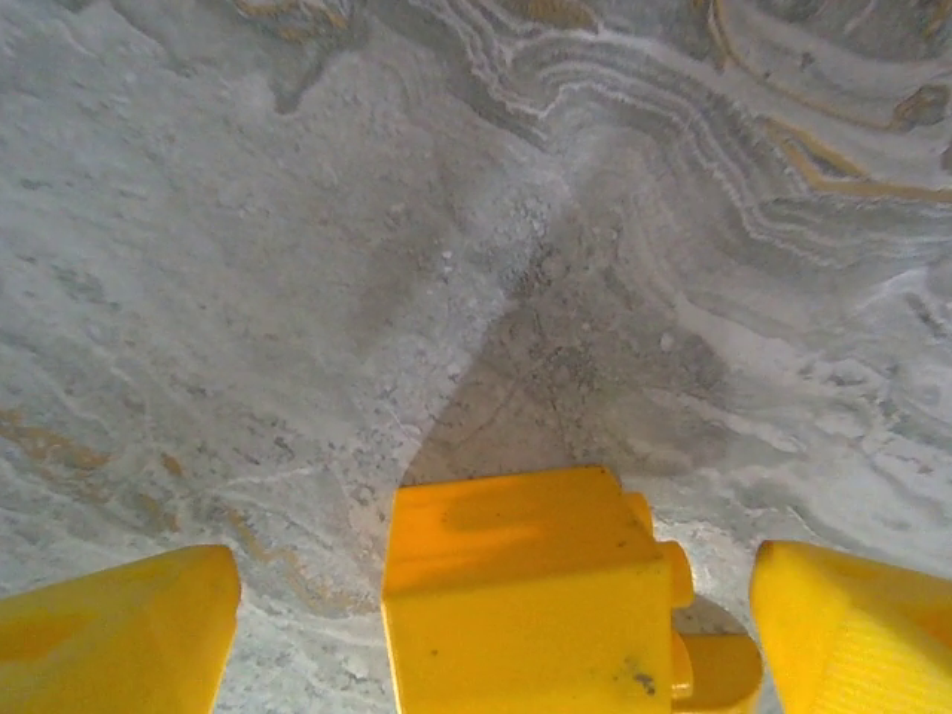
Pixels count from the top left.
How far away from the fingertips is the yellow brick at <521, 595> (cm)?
1.8 cm
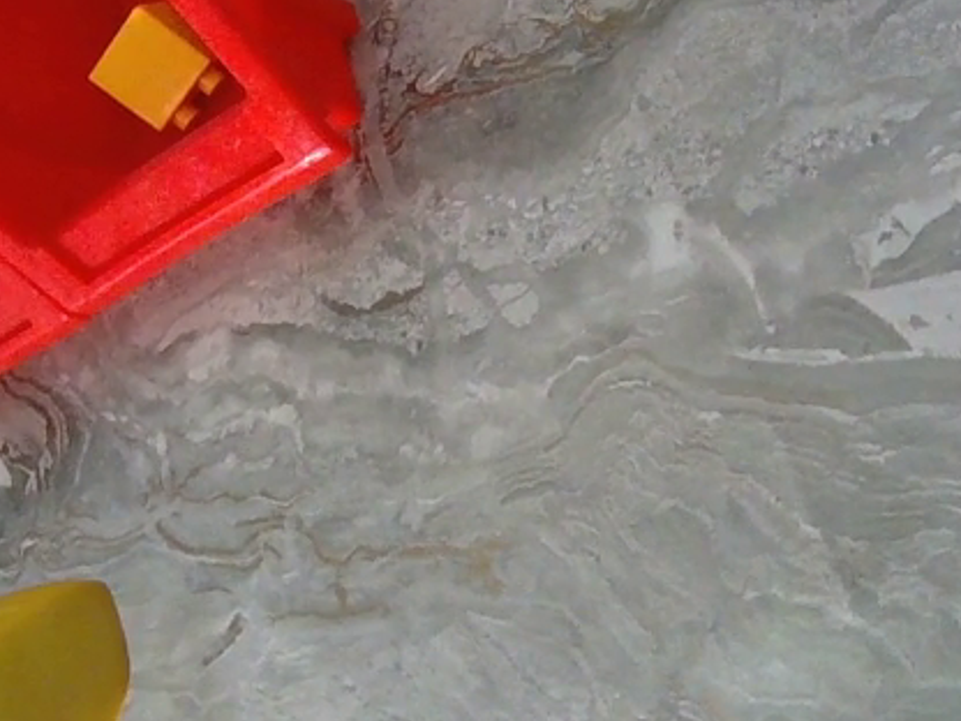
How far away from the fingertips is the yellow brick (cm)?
27.1 cm
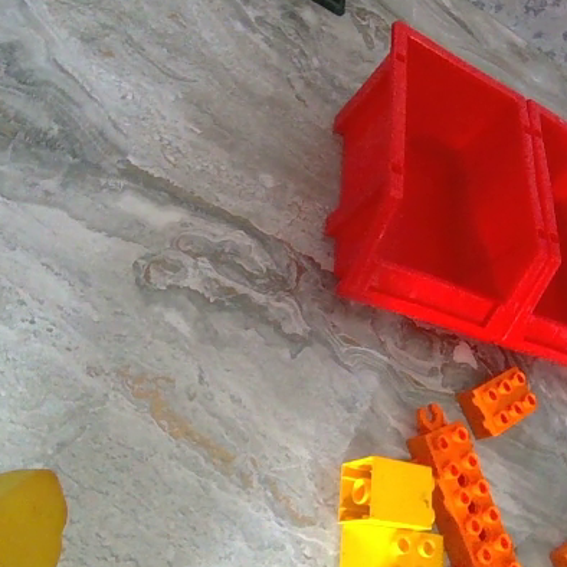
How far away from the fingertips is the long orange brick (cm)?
26.1 cm
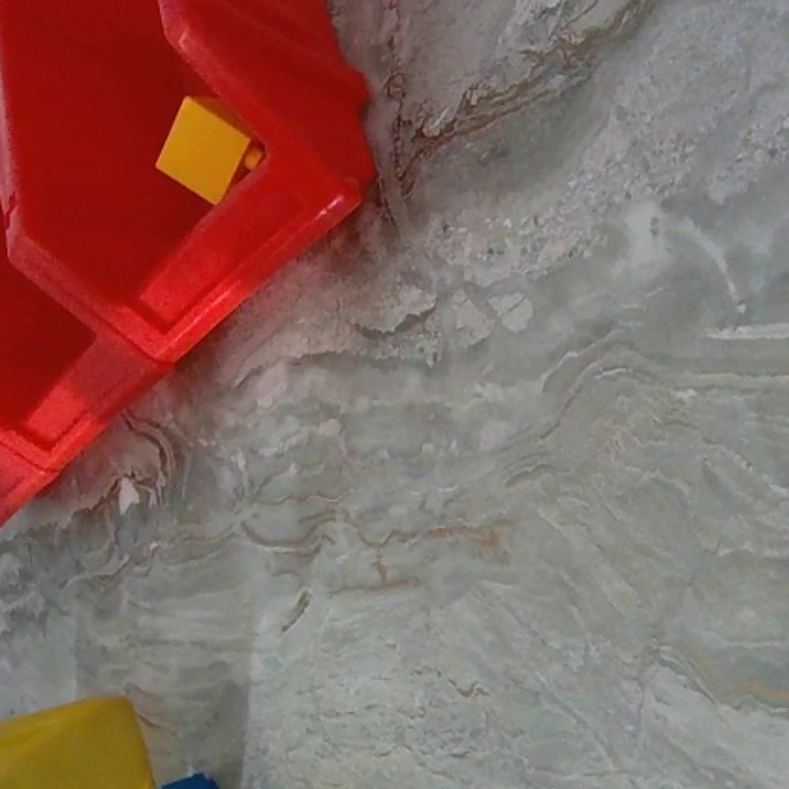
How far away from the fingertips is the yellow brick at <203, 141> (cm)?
27.7 cm
